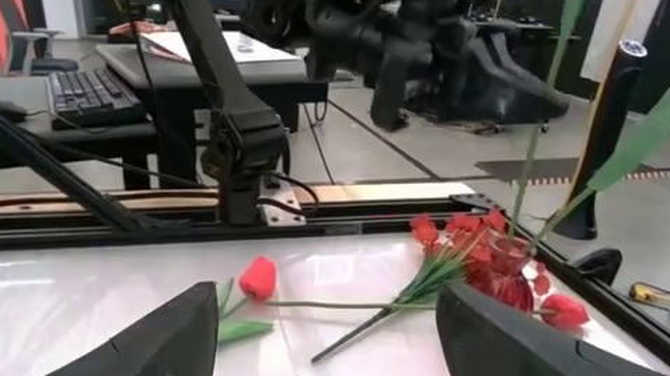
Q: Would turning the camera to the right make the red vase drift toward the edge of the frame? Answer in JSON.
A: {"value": "no"}
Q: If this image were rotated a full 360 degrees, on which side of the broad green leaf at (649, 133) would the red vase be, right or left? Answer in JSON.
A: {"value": "left"}
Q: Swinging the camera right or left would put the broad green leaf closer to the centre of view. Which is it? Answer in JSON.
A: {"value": "right"}
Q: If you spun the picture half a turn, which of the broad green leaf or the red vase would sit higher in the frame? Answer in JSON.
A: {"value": "the red vase"}
